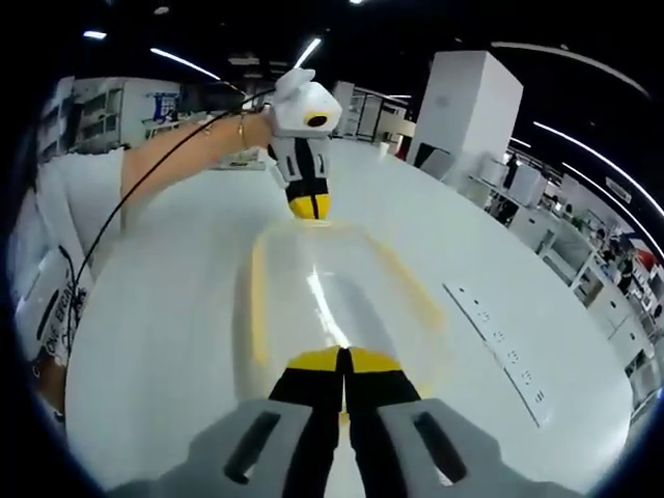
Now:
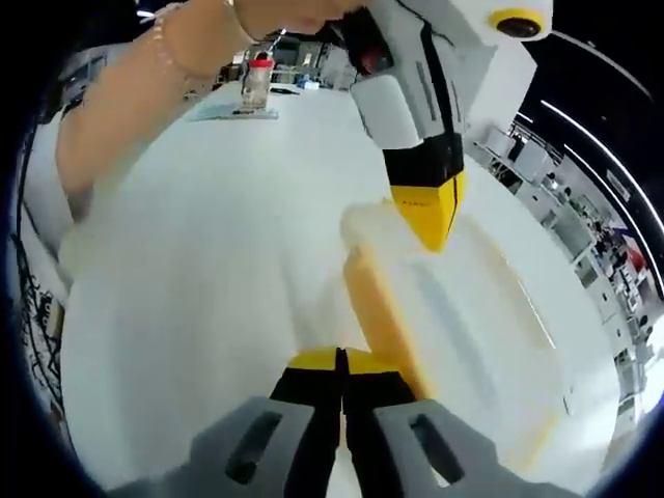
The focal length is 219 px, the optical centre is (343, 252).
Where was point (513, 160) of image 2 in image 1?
[507, 187]
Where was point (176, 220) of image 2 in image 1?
[179, 242]
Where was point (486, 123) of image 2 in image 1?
[479, 155]
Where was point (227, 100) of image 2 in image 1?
hidden
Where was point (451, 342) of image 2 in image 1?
[359, 332]
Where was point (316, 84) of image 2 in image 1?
hidden
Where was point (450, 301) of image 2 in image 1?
[368, 302]
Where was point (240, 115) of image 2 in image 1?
[235, 167]
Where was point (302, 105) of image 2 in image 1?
hidden
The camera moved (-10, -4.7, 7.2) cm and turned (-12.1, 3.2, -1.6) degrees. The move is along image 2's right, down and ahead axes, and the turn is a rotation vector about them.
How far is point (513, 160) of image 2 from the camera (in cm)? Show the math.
Same point in image 1: (507, 187)
Lens distortion: too large to triangulate
Estimated depth ≈ 184.5 cm
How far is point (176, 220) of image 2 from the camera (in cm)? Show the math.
Same point in image 1: (179, 242)
Lens distortion: too large to triangulate
Estimated depth ≈ 18.7 cm
